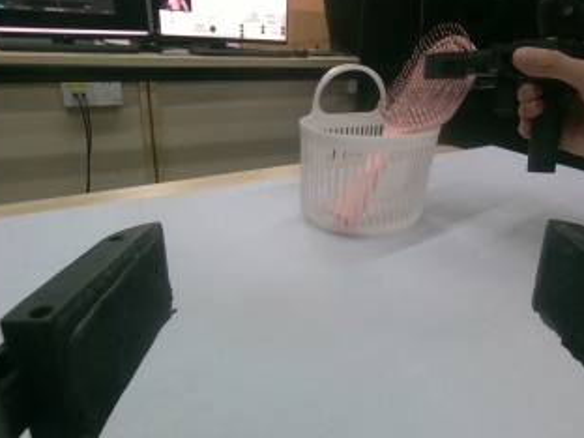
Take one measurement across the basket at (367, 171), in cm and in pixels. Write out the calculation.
Actual size ≈ 12.0 cm
Edges: (302, 138), (430, 167)
Apparent size = √((430 - 302)² + (167 - 138)²) = 131 px
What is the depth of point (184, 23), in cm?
165.8
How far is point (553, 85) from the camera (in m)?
0.337
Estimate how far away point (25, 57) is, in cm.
110.4
